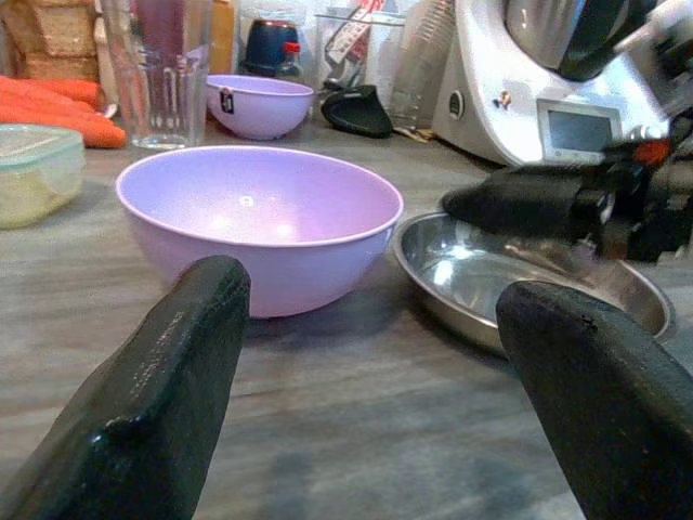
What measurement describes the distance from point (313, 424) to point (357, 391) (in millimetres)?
27

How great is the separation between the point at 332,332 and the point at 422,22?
2.054ft

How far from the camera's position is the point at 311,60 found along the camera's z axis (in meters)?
0.67

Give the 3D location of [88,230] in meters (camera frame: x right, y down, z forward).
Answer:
(-0.172, -0.018, 0.285)

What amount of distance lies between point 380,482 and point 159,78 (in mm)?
333

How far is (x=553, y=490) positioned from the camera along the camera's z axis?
160 millimetres

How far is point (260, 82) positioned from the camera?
59.5 centimetres

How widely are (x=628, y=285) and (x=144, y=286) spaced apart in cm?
29.3

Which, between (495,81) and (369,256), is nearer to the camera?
(369,256)

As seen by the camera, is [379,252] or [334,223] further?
[334,223]

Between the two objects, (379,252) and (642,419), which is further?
(379,252)

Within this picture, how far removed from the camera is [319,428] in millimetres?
171

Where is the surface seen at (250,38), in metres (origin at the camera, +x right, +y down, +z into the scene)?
(-0.142, -0.311, 0.618)

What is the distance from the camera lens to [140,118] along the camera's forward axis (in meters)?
0.35

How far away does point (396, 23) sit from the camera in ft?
2.17

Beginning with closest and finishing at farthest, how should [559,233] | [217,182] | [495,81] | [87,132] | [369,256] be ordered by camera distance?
[369,256] < [559,233] < [217,182] < [87,132] < [495,81]

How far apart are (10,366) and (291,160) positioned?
18.3 cm

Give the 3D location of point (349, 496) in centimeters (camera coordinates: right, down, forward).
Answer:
(0.0, 8.2, 14.7)

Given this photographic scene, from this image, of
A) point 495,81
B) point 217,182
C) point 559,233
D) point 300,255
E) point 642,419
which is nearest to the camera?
point 642,419

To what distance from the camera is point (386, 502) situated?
0.483 ft

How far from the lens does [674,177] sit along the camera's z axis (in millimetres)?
189

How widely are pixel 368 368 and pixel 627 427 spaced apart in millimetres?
147

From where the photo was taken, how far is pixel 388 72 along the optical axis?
67.8cm
